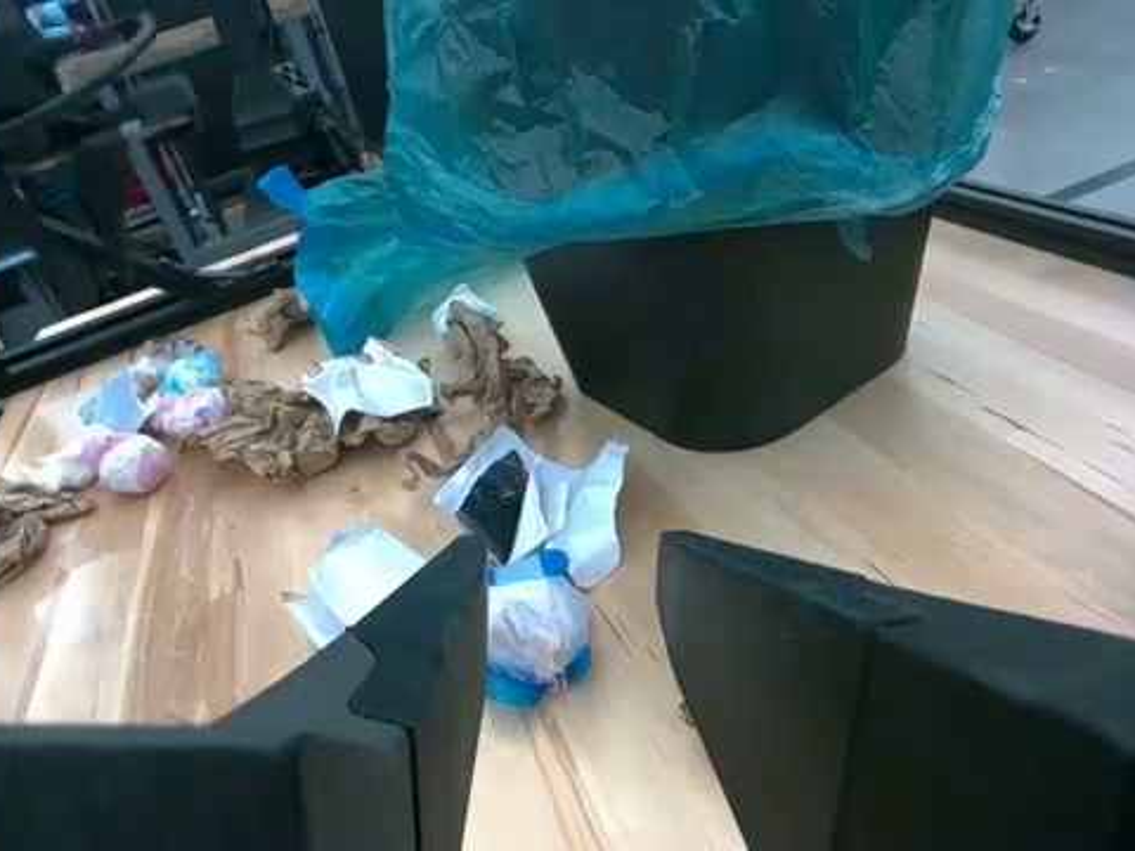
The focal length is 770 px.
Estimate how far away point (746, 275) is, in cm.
29.7
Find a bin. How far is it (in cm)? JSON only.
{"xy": [734, 310], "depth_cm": 30.8}
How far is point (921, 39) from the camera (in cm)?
25.3
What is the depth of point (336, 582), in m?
0.327
